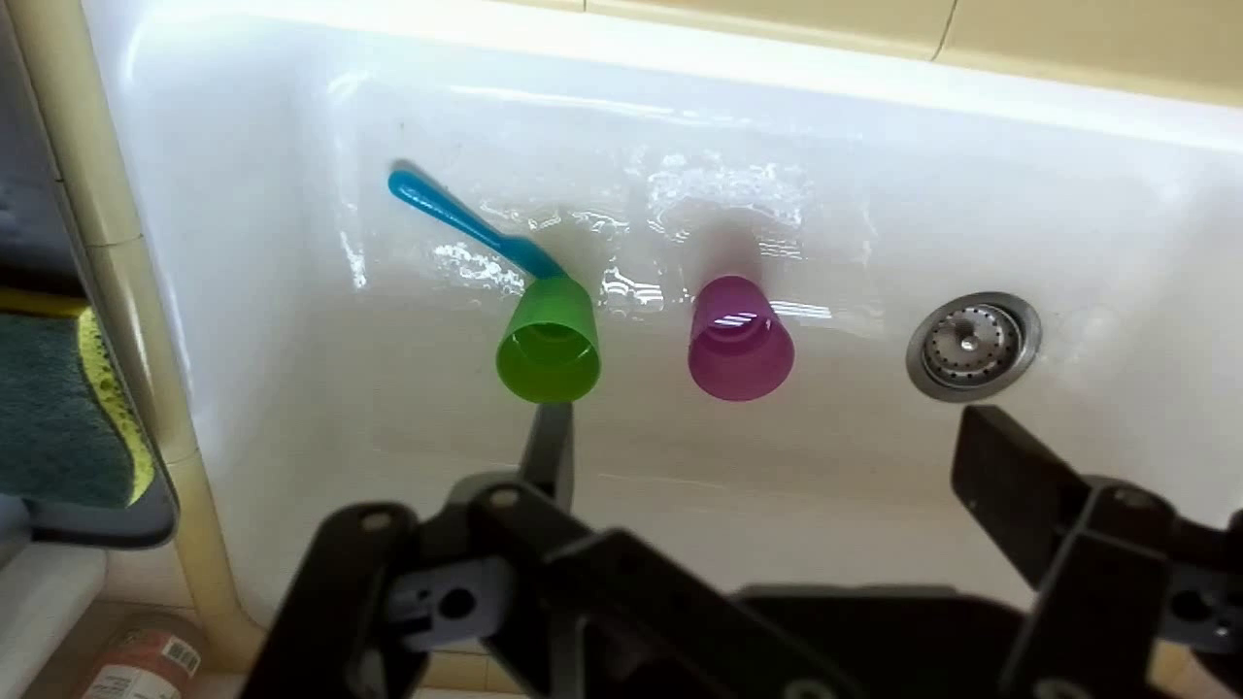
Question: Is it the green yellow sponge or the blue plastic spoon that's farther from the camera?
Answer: The more distant is the blue plastic spoon.

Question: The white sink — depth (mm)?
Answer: 609mm.

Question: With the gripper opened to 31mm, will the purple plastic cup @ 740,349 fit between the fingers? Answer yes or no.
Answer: no

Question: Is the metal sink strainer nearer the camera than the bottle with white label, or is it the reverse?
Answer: The bottle with white label is closest.

